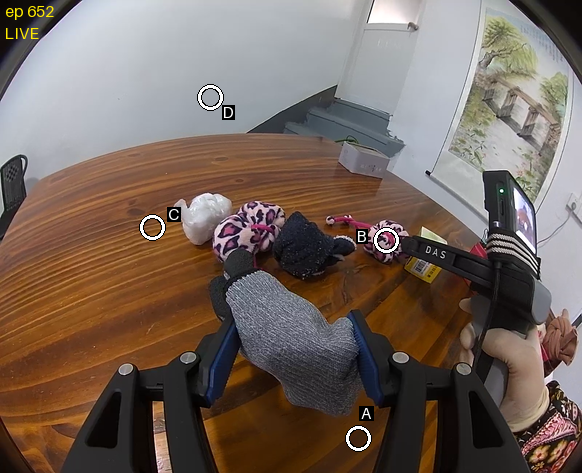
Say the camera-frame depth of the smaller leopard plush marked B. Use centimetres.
~24.5 centimetres.

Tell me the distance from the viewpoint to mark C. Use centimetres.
~22.4 centimetres.

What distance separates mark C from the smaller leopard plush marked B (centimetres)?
~27.5 centimetres.

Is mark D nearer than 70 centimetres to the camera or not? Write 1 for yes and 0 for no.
0

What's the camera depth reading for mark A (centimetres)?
~11.3 centimetres.

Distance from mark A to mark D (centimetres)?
~186.9 centimetres.

